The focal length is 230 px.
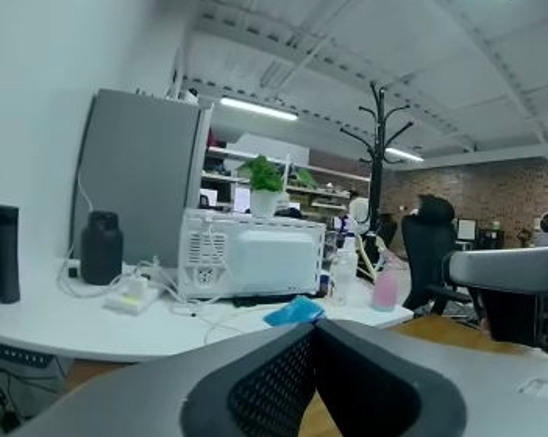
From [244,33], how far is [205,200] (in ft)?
6.342

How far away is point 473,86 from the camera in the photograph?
195.8 cm

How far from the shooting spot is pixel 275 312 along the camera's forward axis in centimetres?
61.9

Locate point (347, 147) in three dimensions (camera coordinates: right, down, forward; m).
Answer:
(1.352, -1.317, 4.087)

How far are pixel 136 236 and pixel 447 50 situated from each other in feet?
9.575

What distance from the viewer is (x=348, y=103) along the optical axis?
309.9cm

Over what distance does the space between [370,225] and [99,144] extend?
1.291 meters

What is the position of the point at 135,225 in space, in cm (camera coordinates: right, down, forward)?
(-59.6, 3.8, 95.7)

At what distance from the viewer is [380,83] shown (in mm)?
2518

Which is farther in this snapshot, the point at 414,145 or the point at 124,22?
the point at 414,145

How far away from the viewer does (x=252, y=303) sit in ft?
2.217

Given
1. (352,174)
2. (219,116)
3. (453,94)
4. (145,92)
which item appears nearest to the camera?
(145,92)

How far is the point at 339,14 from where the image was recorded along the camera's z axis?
152.2cm

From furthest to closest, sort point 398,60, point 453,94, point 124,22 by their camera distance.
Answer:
point 453,94 → point 398,60 → point 124,22

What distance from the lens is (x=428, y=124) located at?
297.2cm

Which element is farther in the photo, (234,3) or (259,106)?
(259,106)

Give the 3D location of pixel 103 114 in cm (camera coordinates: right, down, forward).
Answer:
(-75.2, -42.9, 86.6)

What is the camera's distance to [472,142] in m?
3.376

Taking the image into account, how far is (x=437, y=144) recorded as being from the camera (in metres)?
3.527

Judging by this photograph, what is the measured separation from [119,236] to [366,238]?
1.021 meters

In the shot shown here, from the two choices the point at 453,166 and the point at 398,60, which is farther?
the point at 453,166

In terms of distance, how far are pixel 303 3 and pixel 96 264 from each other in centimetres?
228.9

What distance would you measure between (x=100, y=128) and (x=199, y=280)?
2.636 feet
